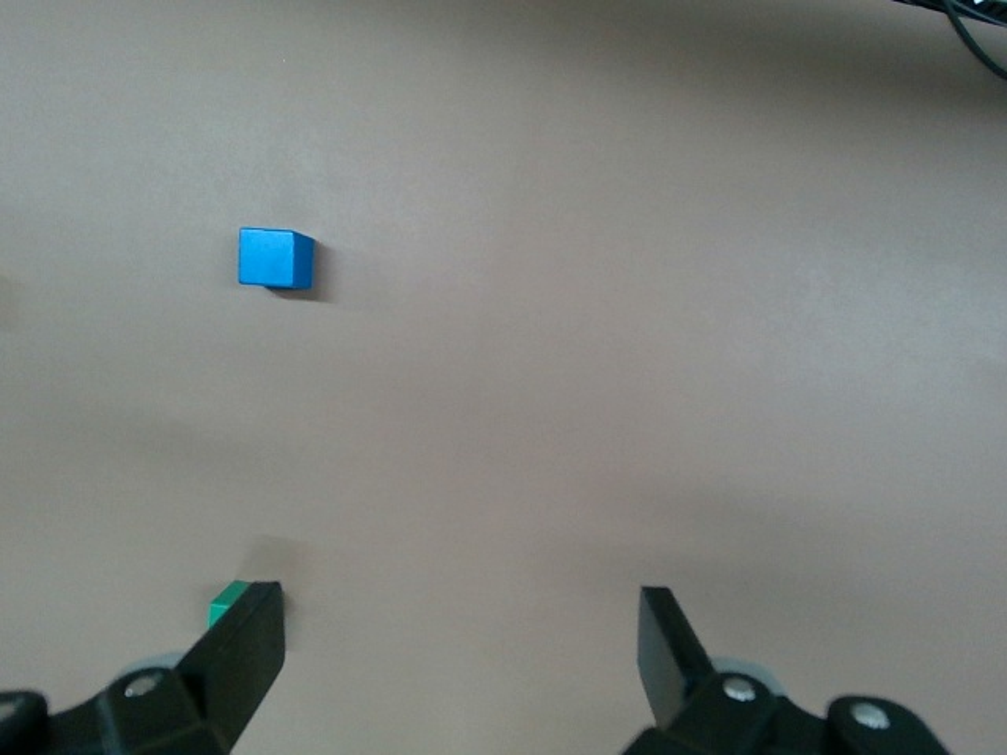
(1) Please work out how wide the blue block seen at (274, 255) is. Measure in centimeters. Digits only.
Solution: 6.1
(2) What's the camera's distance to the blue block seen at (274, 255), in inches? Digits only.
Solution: 20.7
